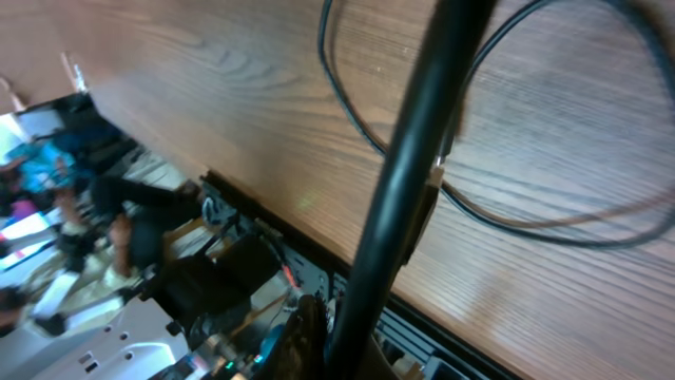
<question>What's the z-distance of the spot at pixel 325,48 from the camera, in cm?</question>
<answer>From the viewpoint of this photo, the spot at pixel 325,48 is 25.1 cm away.</answer>
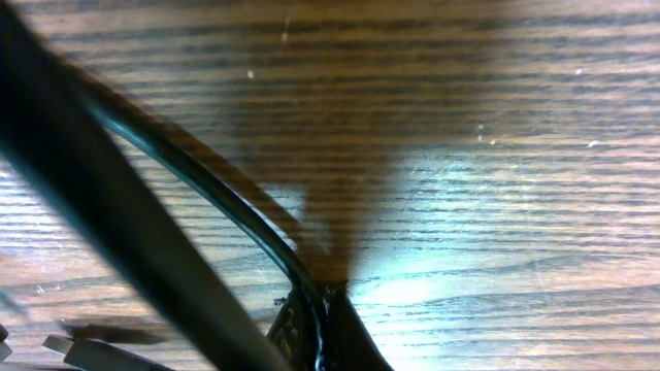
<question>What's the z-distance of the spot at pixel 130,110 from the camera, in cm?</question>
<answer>From the viewpoint of this photo, the spot at pixel 130,110 is 6.5 cm away.</answer>
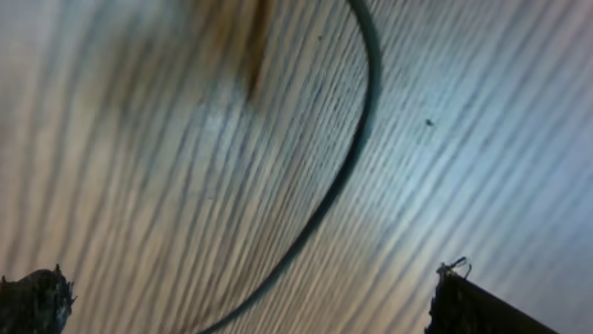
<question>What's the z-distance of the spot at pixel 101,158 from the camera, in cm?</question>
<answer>From the viewpoint of this photo, the spot at pixel 101,158 is 15.2 cm away.</answer>
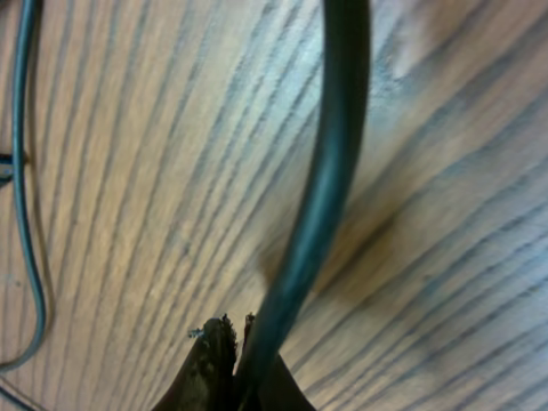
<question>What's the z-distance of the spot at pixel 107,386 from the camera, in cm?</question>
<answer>From the viewpoint of this photo, the spot at pixel 107,386 is 17.1 cm away.</answer>
